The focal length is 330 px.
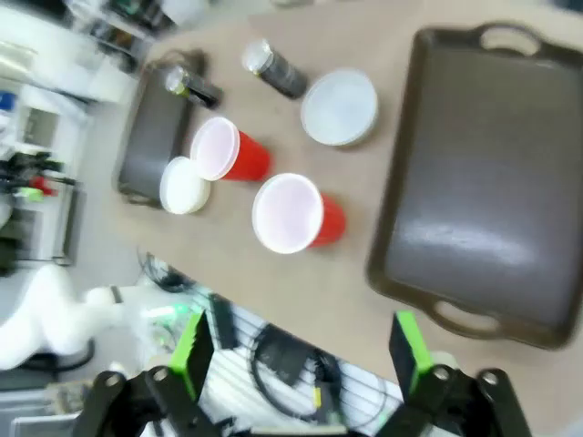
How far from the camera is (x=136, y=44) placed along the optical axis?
2.551m

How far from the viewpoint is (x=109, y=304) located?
2.502 feet

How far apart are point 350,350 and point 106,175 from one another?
3193 mm

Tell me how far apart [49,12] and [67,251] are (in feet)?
9.562

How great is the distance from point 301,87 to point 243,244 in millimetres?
289

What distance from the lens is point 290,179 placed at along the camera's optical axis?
41.2 cm

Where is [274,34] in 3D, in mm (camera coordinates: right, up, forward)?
(-36, 382, 584)

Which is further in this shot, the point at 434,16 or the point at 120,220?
the point at 120,220

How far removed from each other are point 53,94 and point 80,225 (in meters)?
1.565

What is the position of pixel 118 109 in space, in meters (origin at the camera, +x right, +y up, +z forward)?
(-1.741, 1.162, 2.865)

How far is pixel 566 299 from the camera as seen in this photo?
290 mm

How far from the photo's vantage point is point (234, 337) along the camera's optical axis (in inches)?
30.36

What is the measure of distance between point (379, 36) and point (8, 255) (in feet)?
15.063

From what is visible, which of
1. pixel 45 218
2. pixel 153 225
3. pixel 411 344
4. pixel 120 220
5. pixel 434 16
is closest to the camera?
pixel 411 344

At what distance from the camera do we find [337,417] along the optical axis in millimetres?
573

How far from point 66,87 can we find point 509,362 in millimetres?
4188

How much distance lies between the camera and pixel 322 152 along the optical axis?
19.89 inches

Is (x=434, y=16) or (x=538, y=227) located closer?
(x=538, y=227)

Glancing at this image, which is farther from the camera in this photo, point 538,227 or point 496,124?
point 496,124

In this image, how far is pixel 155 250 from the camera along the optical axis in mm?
744

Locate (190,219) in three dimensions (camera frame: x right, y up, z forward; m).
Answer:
(-0.213, 0.012, 0.673)

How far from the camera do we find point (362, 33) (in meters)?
0.479

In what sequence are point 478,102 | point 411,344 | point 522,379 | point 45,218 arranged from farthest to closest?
point 45,218 → point 478,102 → point 522,379 → point 411,344
